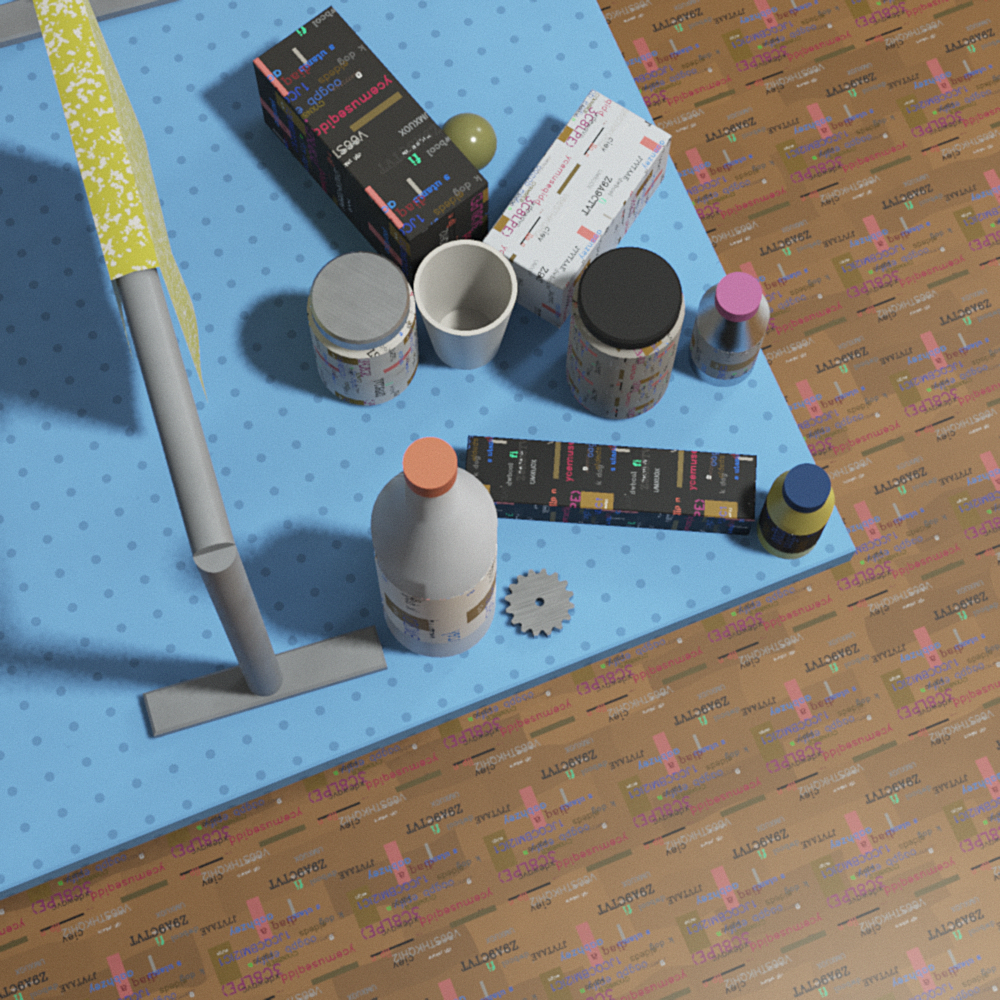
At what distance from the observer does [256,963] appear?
7.883 ft

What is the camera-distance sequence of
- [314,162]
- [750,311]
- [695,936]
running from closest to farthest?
[750,311]
[314,162]
[695,936]

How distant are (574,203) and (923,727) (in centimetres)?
109.1

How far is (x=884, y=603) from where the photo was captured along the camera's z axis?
2.52 meters

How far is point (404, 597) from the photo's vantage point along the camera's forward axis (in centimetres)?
141.9

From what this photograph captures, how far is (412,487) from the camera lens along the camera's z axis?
4.195 feet

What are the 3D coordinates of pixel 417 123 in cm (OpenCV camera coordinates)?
(-5.6, -25.5, 156.4)

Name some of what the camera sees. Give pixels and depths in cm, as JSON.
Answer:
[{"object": "jar", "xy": [624, 332], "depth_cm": 146.6}, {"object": "ball", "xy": [472, 137], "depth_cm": 161.8}]

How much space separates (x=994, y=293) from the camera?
8.643ft

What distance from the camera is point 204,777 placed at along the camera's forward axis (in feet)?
5.00

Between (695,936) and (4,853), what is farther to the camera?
(695,936)

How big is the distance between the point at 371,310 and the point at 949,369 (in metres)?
1.26

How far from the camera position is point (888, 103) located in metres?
2.71

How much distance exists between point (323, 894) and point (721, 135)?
984 mm

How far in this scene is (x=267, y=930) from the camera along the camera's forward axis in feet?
7.92

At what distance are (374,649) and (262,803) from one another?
957 millimetres

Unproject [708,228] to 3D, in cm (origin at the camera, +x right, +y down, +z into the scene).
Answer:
(23.9, -31.2, 265.6)

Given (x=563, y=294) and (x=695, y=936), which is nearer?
(x=563, y=294)
